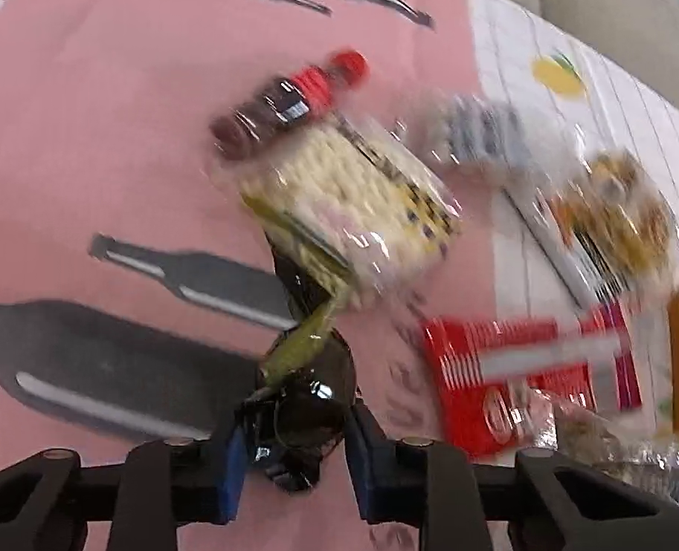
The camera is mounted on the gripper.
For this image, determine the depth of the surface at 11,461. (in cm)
15.0

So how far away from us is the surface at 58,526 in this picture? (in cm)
7.2

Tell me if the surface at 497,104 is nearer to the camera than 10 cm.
No.

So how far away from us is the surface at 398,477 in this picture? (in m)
0.102

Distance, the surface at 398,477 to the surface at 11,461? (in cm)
12.9

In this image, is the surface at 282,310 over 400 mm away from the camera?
No.

